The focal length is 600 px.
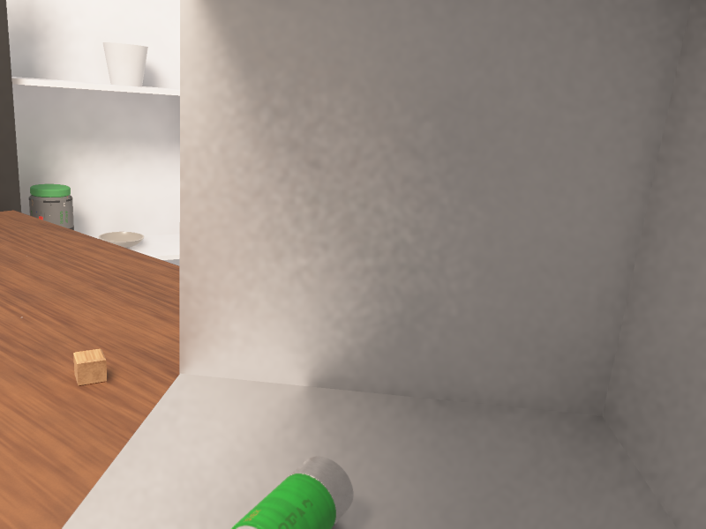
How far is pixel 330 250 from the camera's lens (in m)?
0.427

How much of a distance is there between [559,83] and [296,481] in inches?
11.43

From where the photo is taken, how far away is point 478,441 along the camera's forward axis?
0.401 metres

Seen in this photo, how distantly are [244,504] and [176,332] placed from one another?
0.914 feet

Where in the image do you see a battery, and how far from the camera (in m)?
[304, 499], 0.281 m

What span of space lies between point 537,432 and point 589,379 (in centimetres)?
6.0

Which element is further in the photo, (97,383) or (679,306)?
(97,383)

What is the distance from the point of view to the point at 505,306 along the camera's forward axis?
0.430 m

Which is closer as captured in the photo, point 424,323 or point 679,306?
point 679,306

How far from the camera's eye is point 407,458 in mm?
376

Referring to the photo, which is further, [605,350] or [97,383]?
[97,383]

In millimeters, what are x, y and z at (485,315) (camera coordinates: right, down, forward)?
(95, 36, 433)

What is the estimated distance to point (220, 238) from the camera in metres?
0.429

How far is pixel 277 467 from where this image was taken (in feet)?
1.166

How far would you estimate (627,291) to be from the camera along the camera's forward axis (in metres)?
0.422

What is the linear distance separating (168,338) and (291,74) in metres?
0.283

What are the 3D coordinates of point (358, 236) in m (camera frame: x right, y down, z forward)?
(0.004, -0.020, 0.423)

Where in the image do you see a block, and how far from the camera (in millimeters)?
(90, 367), 457 millimeters

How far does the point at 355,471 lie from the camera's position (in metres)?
0.358
